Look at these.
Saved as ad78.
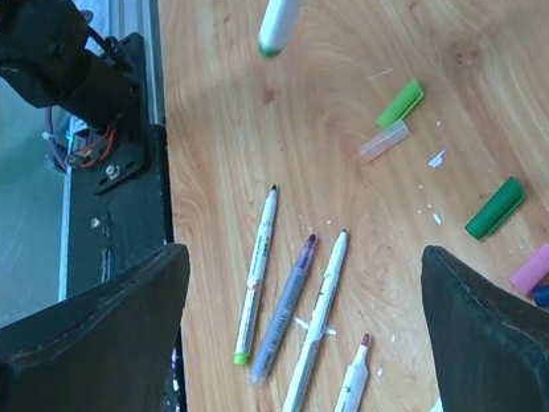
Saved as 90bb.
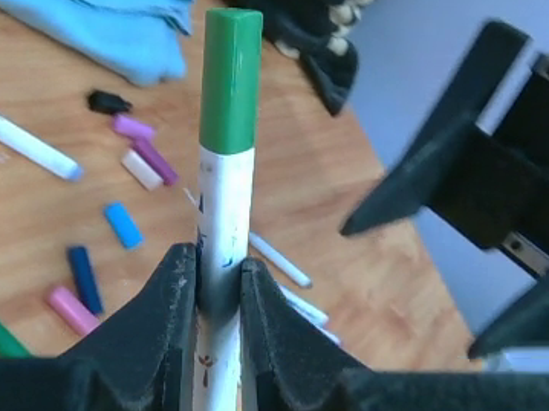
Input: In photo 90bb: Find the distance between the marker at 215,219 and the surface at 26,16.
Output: 316 mm
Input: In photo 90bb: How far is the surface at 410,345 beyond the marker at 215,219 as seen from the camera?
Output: 488 mm
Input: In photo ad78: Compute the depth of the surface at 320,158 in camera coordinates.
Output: 392 mm
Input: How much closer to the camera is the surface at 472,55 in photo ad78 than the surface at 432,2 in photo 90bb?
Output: 405 mm
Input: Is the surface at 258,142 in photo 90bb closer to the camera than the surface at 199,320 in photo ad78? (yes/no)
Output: no
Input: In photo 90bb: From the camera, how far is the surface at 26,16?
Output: 381 mm
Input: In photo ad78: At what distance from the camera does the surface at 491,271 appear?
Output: 289 mm
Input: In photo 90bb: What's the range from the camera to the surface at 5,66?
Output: 365 mm
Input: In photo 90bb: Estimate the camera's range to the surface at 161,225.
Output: 416 mm
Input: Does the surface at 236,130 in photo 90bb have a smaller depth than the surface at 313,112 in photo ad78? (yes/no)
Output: yes
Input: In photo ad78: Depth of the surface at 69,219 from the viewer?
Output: 536 mm
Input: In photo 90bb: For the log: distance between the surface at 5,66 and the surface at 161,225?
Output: 147 mm
